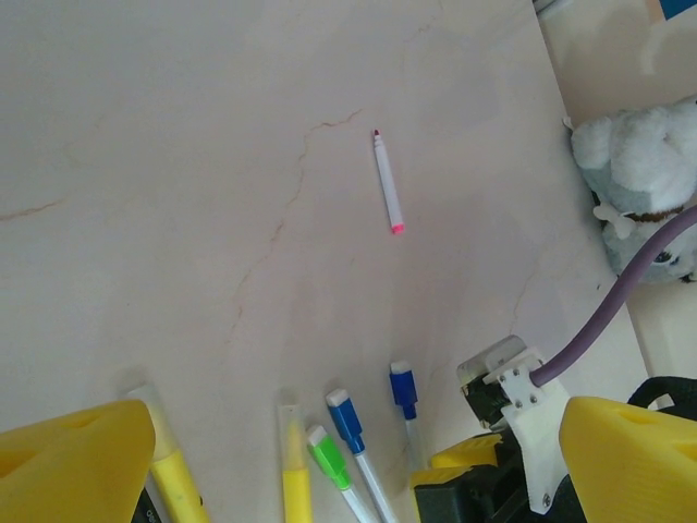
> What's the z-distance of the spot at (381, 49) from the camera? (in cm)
38.8 cm.
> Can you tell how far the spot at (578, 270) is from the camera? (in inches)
20.6 in.
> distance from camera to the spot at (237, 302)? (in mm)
253 mm.
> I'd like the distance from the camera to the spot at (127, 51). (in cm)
24.6 cm.
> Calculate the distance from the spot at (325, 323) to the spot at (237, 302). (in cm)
6.2 cm.
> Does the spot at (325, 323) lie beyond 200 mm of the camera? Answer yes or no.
Yes.
